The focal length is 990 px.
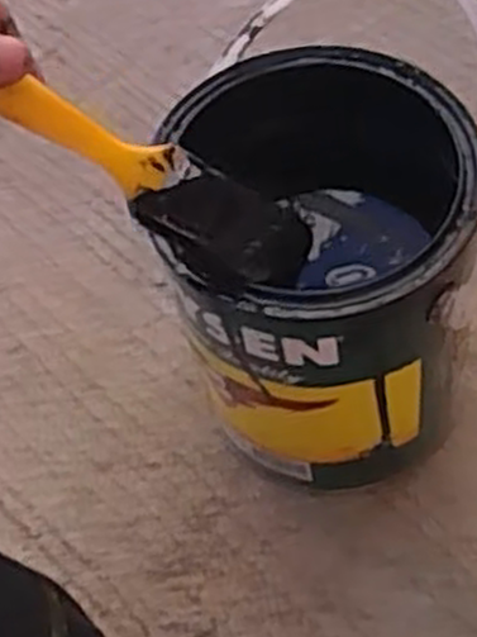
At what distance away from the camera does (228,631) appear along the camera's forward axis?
575 mm

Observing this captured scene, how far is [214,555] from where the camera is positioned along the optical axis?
1.955ft

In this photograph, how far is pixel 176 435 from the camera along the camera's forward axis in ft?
2.076

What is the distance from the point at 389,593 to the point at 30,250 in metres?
0.345

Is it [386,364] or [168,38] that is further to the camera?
[168,38]

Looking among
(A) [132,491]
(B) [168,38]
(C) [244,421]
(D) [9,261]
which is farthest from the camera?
(B) [168,38]

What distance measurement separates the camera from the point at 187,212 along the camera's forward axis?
42.3 centimetres

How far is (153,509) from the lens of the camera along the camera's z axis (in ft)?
2.014

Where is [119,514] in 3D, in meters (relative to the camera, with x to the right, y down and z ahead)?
(-0.070, 0.116, 0.614)

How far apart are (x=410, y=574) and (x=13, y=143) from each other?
0.439 meters

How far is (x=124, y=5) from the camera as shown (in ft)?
2.753

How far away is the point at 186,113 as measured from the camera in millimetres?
505

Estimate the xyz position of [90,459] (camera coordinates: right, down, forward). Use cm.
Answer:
(-9.1, 8.6, 63.4)

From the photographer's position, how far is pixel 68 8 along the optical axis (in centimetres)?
84.5

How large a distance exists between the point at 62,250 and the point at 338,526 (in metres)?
0.280

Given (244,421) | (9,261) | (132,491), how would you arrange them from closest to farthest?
(244,421), (132,491), (9,261)

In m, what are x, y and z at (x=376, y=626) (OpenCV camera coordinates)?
(0.077, 0.169, 0.562)

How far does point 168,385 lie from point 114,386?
0.036 meters

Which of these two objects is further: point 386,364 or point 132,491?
point 132,491

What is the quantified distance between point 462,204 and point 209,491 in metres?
0.257

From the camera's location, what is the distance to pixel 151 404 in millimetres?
645

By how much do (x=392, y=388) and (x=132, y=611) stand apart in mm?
209

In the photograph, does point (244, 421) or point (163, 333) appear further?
point (163, 333)
